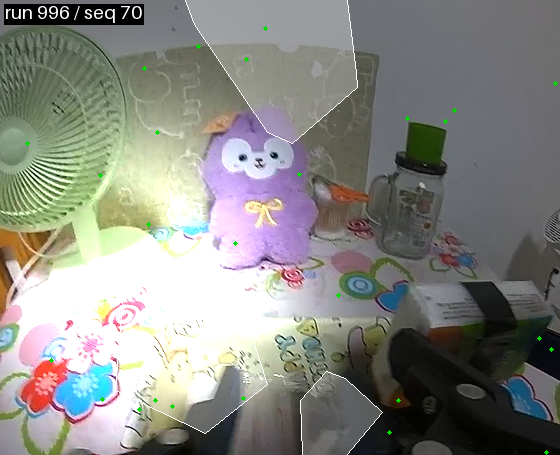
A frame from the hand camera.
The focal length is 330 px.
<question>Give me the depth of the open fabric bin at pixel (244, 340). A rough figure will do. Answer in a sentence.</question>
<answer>In this image, the depth of the open fabric bin at pixel (244, 340) is roughly 7 inches.</answer>
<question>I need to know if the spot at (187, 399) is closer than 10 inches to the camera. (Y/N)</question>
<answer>Y</answer>
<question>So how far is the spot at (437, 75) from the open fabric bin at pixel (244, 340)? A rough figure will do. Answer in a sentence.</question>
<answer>The segment joining the spot at (437, 75) and the open fabric bin at pixel (244, 340) has a length of 20 inches.</answer>
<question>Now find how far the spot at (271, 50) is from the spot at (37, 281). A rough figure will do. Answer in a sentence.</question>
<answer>The distance from the spot at (37, 281) to the spot at (271, 50) is 19 inches.</answer>
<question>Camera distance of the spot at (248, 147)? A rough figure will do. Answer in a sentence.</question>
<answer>The spot at (248, 147) has a depth from the camera of 16 inches.</answer>
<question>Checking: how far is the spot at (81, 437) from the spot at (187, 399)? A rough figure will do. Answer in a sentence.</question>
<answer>The actual distance between the spot at (81, 437) and the spot at (187, 399) is close to 5 inches.</answer>
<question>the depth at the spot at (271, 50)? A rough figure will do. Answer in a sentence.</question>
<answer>Relative to the camera, the spot at (271, 50) sits at a depth of 17 inches.</answer>
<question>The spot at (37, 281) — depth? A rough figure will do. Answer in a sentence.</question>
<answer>The scene depth at the spot at (37, 281) is 15 inches.</answer>
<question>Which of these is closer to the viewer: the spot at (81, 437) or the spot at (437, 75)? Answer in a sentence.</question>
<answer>Out of the spot at (81, 437) and the spot at (437, 75), closest to the camera is the spot at (81, 437).</answer>
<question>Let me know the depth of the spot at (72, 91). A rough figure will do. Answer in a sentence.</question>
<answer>From where the picture was taken, the spot at (72, 91) is about 9 inches away.</answer>
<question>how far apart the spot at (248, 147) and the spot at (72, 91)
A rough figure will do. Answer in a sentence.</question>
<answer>Going straight from the spot at (248, 147) to the spot at (72, 91) covers 9 inches.</answer>
